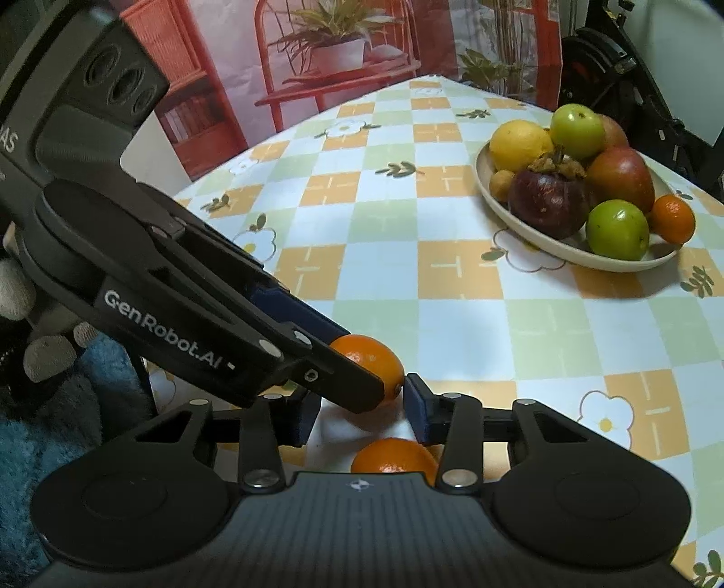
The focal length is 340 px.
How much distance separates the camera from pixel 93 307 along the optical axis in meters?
0.063

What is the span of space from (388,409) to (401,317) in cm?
5.9

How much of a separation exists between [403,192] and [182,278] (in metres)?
0.236

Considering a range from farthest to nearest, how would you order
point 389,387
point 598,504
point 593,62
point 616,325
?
1. point 593,62
2. point 616,325
3. point 389,387
4. point 598,504

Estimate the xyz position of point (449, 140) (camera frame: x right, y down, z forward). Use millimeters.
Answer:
(98, -173, 333)

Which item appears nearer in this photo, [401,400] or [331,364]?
[331,364]

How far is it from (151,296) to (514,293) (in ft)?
0.638

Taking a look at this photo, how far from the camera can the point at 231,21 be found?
0.565m

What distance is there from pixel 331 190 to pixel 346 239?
0.076 metres

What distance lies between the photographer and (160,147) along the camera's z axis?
2.489 ft

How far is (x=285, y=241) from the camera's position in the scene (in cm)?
27.4

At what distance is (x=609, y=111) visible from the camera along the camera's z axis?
72.8cm

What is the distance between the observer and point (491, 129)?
338 millimetres

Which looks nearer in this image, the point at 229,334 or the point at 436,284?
the point at 229,334

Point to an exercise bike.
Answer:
(634, 77)

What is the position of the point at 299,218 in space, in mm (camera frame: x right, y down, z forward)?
(-54, -72, 291)

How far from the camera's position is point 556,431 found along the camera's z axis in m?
0.072

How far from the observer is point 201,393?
198 mm
